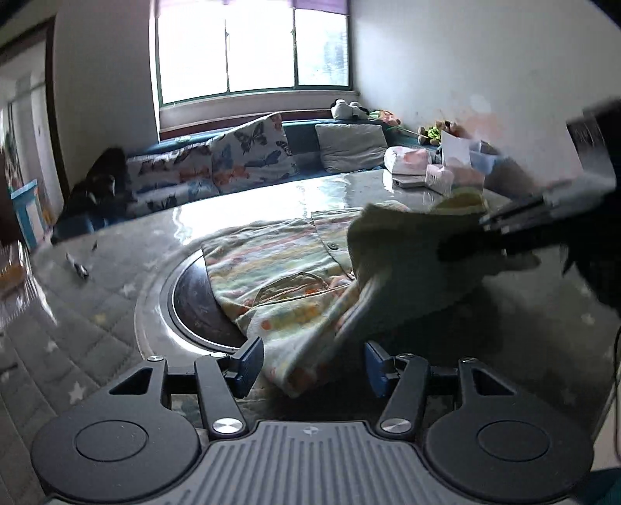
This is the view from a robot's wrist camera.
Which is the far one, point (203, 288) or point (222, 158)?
point (222, 158)
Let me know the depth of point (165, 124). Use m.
2.11 m
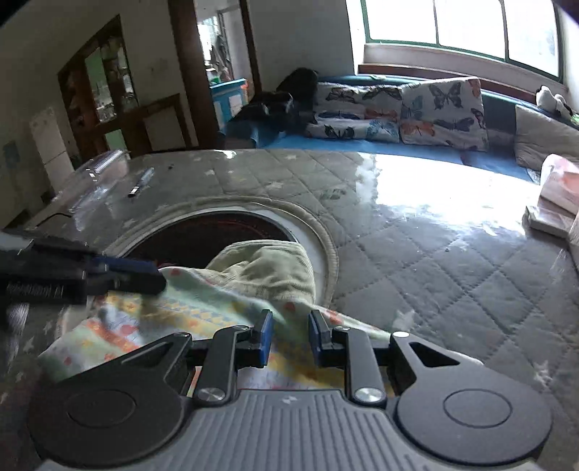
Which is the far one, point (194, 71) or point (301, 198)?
point (194, 71)
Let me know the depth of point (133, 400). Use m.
0.05 m
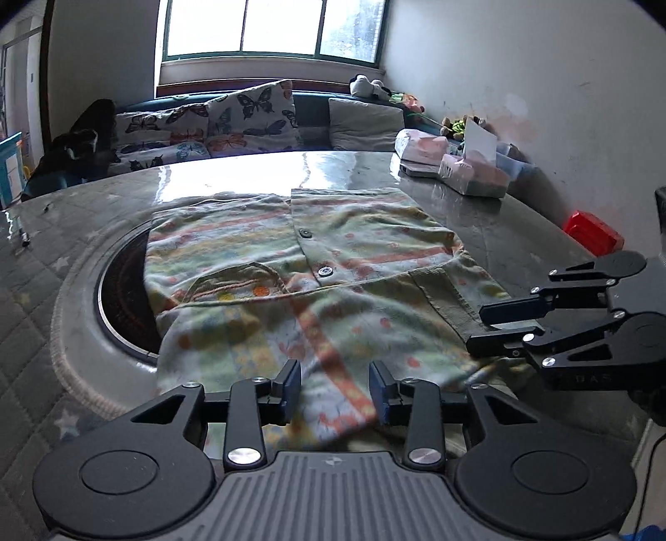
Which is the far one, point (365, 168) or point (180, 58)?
point (180, 58)
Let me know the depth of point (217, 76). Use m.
1.94 m
